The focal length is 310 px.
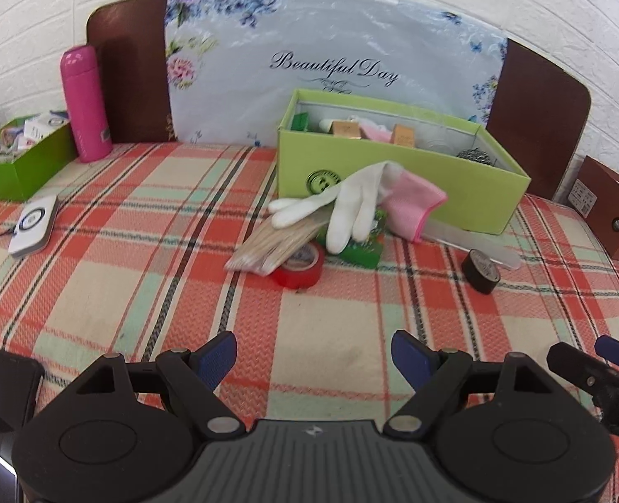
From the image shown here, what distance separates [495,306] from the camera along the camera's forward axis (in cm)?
25.6

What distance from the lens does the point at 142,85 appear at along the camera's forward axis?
0.379 metres

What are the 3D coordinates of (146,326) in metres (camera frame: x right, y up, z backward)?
(-0.126, -0.057, -0.209)

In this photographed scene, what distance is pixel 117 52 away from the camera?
33.8cm

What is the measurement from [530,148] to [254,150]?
1.484 ft

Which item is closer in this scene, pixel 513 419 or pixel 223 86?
pixel 513 419

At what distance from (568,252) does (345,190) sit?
359 mm

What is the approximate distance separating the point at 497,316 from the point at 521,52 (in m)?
0.386

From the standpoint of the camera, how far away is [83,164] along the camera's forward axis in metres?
0.380

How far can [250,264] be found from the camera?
23.9 cm

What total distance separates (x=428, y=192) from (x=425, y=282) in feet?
0.288

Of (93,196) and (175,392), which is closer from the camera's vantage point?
(175,392)

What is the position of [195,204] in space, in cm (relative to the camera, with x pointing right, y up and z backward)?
(-12.4, 5.1, -31.6)

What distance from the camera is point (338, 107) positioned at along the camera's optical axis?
1.276 ft

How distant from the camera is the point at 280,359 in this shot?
20.6cm

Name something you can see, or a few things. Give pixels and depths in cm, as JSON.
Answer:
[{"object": "black tape roll", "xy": [481, 271], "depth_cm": 26.0}, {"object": "glossy red tape roll", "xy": [299, 265], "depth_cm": 24.6}, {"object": "lime cardboard box", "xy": [475, 203], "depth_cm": 30.3}, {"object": "limp white-and-pink knitted glove", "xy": [359, 203], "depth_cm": 25.0}, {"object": "small green carton", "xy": [361, 249], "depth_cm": 26.6}]

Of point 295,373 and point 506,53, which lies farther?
point 506,53

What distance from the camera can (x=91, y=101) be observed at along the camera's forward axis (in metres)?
0.342
